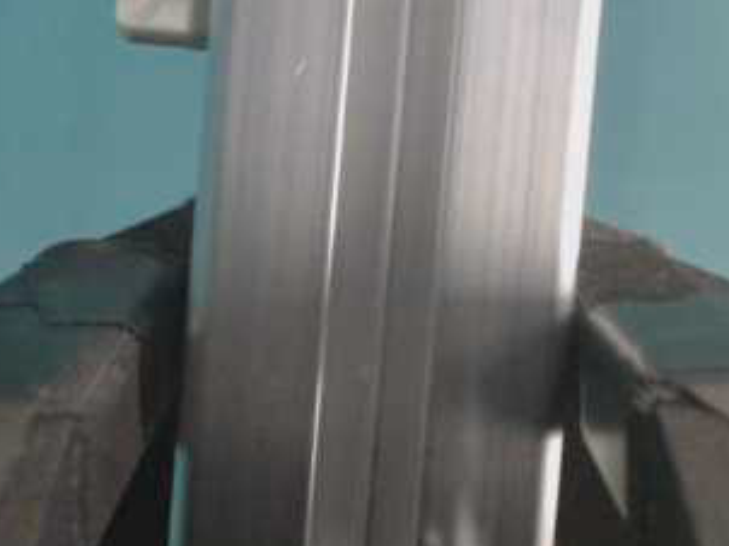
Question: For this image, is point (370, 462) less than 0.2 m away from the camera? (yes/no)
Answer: yes

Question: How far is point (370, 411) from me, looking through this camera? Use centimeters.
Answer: The depth is 11.5 cm.

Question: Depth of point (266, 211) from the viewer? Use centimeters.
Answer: Somewhere near 11.2 cm.

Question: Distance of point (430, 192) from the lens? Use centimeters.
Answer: About 11.2 cm.

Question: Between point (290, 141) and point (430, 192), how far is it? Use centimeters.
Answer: Roughly 1.1 cm.

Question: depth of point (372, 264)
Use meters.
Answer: It's 0.114 m away.

